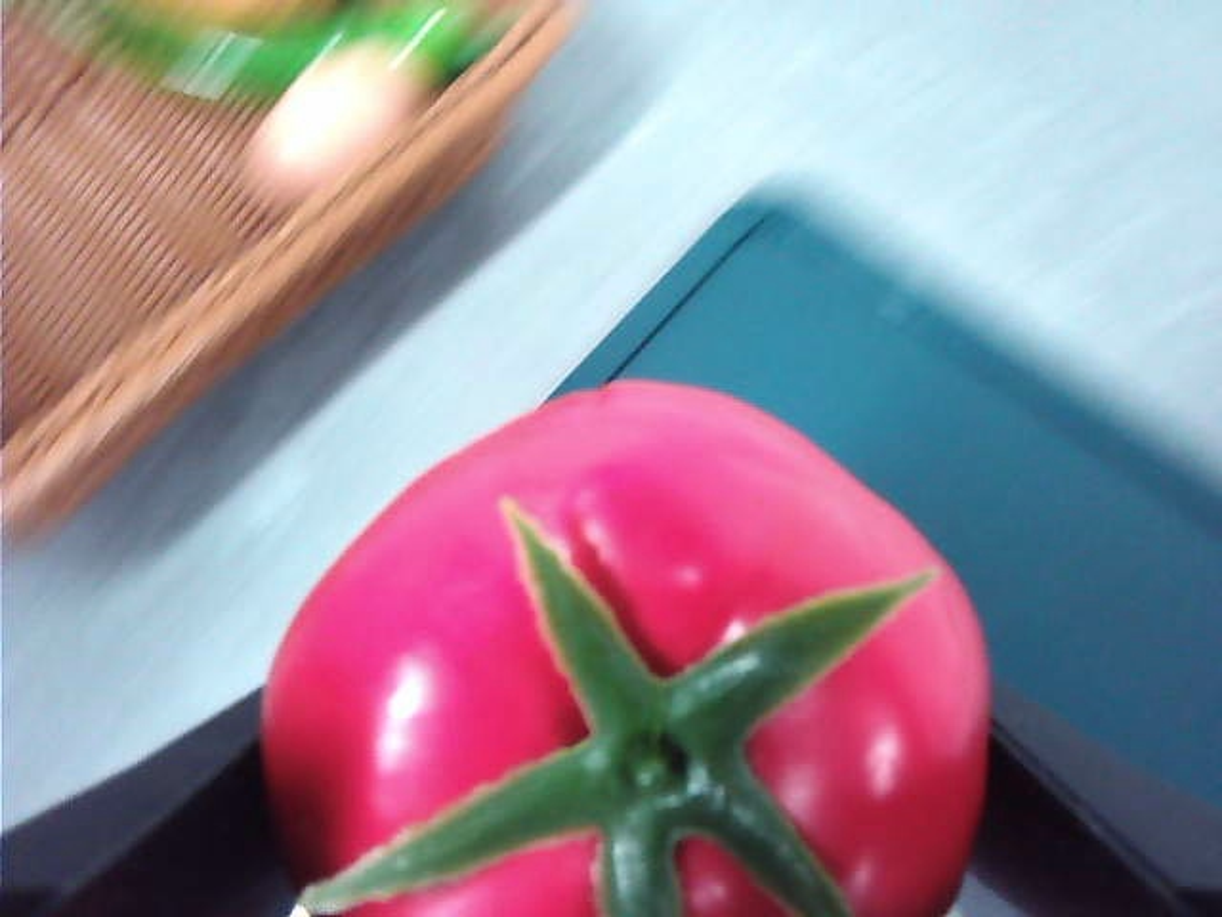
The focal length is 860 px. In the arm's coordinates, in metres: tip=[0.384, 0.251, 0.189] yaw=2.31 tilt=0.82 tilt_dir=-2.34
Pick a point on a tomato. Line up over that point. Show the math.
Tomato: pixel (631, 650)
Where the gripper would land: (633, 662)
Error right in the image ≈ 0.002 m
Error up in the image ≈ -0.008 m
Image right, in the arm's axes = (cos(yaw), sin(yaw)) = (cos(2.31), sin(2.31)) = (-0.674, 0.739)
Image up, in the arm's axes = (-sin(yaw), cos(yaw)) = (-0.739, -0.674)
Move = error right × image right + error up × image up = 0.002 × (-0.674, 0.739) + (-0.008) × (-0.739, -0.674) = (0.005, 0.007) m
Target = tip + move = (0.384, 0.251) + (0.005, 0.007) = (0.389, 0.258) m
Length of the move = √(0.005² + 0.007²) = 0.009 m
Lined up already (within 0.02 m)? 0.009 < 0.02, so yes
